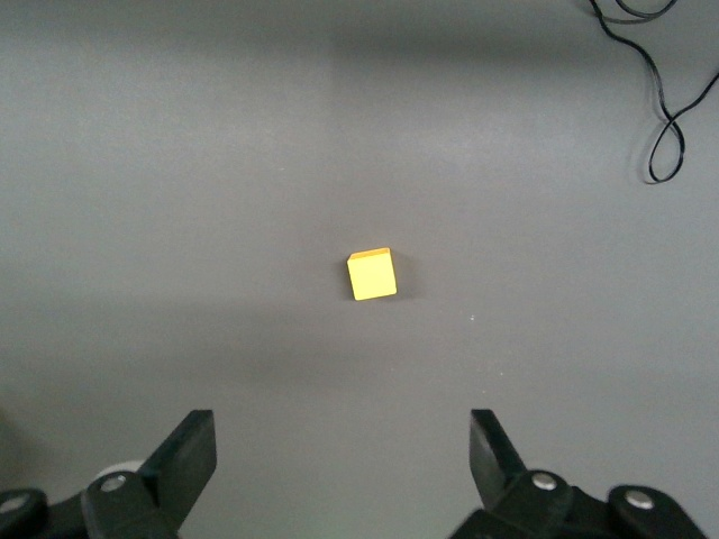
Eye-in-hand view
Operator: Distance from camera to the surface at x=419, y=264: does it exceed 0.3 m?
Robot: yes
Operator: How far is the surface at x=603, y=293 from the surface at x=26, y=502?
Robot: approximately 0.596 m
Operator: I need to know which is nearer the camera, the surface at x=26, y=502 or the surface at x=571, y=423.
Robot: the surface at x=26, y=502
Operator: Work out how far the surface at x=447, y=158 is from the camera's viewpoint.
Robot: approximately 0.532 m
Operator: How far off is the surface at x=603, y=293 from whoever took this picture?
Robot: approximately 0.552 m
Operator: Estimate depth: the surface at x=266, y=19.
Robot: approximately 0.514 m
Operator: i need the depth for the surface at x=334, y=87
Robot: approximately 0.524 m
